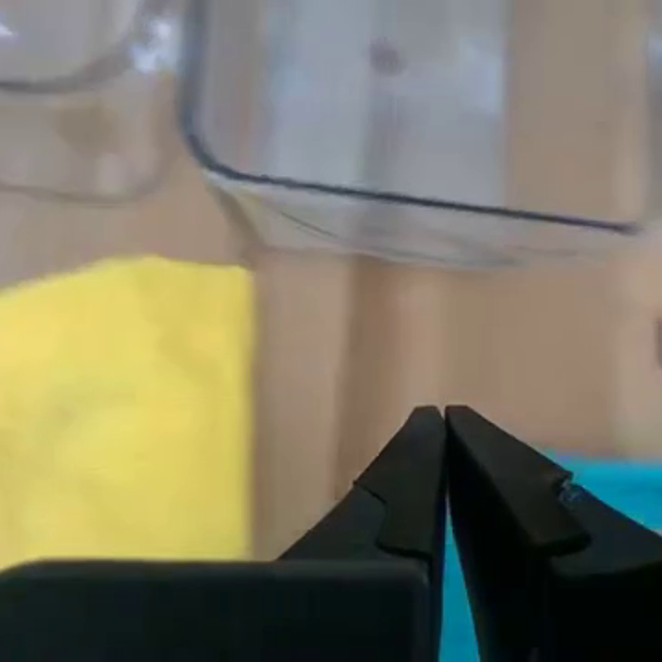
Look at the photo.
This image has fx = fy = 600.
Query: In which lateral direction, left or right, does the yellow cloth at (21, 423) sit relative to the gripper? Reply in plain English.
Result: With the gripper as reference, the yellow cloth at (21, 423) sits to the left.
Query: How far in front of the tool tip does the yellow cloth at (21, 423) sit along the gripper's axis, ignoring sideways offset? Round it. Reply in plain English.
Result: Along the gripper's pointing direction, the yellow cloth at (21, 423) lies ahead of the fingertips by 12 cm.
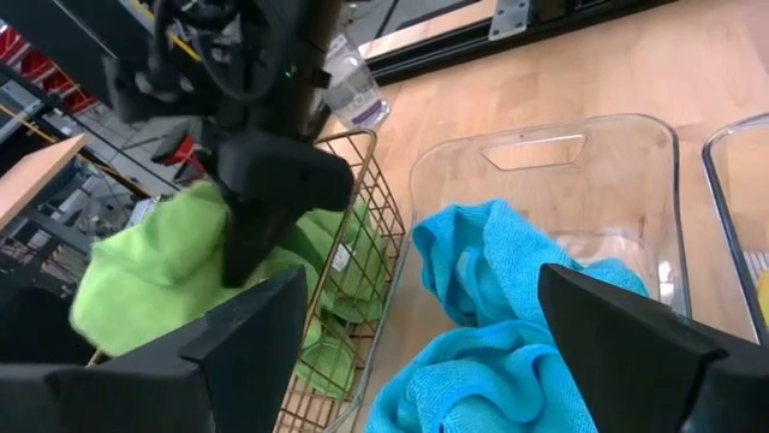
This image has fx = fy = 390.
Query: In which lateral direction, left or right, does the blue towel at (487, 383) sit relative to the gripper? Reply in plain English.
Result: With the gripper as reference, the blue towel at (487, 383) sits to the right.
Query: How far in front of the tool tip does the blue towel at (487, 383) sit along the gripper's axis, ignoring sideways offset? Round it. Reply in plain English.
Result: Along the gripper's pointing direction, the blue towel at (487, 383) lies ahead of the fingertips by 7 cm.
